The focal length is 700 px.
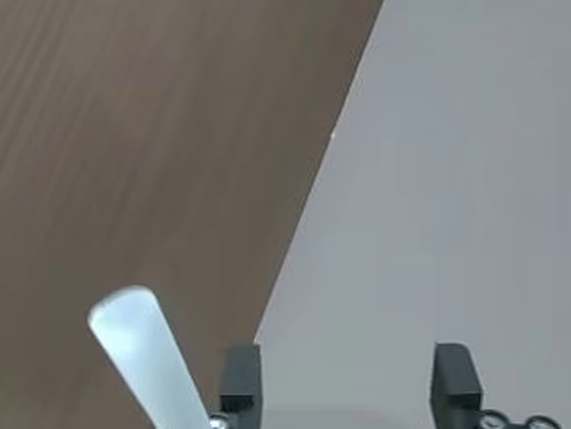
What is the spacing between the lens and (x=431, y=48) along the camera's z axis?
0.822 meters

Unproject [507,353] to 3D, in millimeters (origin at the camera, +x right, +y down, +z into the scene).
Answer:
(226, 141, 698)

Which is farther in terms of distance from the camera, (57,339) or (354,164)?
(354,164)

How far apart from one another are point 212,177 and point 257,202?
104 millimetres

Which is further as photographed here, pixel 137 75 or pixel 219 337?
pixel 219 337

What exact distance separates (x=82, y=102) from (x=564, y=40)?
0.502 m

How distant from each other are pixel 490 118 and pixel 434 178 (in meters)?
0.089

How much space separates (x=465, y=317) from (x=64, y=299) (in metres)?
0.402

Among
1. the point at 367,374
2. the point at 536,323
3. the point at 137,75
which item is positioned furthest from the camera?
the point at 367,374

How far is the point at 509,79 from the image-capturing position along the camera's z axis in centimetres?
75.8

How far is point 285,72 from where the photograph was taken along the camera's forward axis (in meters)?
0.763

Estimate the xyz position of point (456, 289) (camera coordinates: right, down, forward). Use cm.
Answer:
(18.4, 8.0, 74.3)

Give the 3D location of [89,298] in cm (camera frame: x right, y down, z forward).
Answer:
(-16.3, 7.0, 59.4)

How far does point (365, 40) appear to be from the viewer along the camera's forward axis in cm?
91.0

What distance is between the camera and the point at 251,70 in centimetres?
70.4

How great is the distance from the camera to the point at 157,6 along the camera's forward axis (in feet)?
1.847

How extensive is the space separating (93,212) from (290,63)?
30.0 cm

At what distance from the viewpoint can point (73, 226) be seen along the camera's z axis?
554 mm

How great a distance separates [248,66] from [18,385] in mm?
356

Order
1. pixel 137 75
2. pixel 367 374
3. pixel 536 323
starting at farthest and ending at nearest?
pixel 367 374
pixel 536 323
pixel 137 75

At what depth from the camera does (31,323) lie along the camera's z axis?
54.3cm

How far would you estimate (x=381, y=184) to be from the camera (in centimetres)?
81.9

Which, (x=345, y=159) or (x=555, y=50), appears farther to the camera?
(x=345, y=159)
